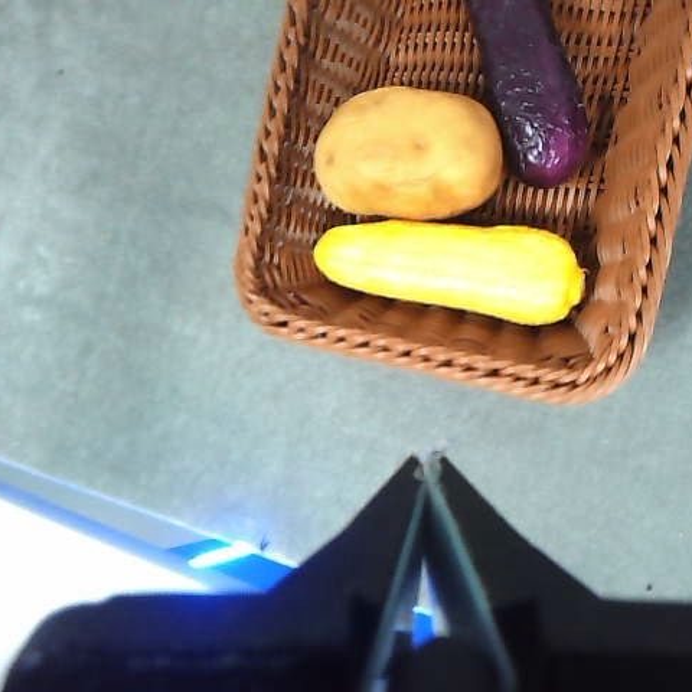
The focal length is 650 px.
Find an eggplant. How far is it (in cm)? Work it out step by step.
Pixel: (528, 82)
Edges: (488, 99), (576, 77)
Span in pixels = √((576 - 488)² + (99 - 77)²) = 91 px
Real span ≈ 4.0 cm
Distance from the camera = focal length × real span / span in pixels = 650 × 4.0 / 91 = 28.6 cm
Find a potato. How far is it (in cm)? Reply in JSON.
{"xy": [407, 153], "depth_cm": 28.3}
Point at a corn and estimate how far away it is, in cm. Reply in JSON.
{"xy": [450, 271], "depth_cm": 29.5}
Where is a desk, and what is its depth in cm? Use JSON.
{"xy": [105, 290], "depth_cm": 40.8}
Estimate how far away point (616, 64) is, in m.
0.32
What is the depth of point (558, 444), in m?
0.33
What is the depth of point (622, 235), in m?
0.28
